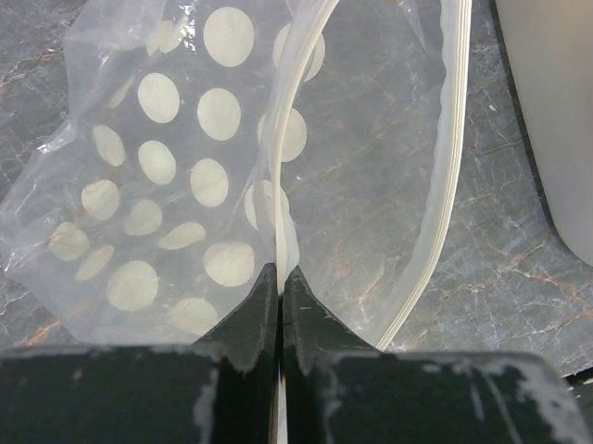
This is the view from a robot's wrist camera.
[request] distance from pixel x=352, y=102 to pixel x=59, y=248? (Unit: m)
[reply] 0.242 m
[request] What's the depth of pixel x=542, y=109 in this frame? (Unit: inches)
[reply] 11.5 in
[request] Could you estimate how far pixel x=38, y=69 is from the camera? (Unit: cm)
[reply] 28.4 cm
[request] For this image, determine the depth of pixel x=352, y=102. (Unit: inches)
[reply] 12.3 in
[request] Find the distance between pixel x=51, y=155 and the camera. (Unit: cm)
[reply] 28.1 cm
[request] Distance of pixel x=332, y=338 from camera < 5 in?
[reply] yes
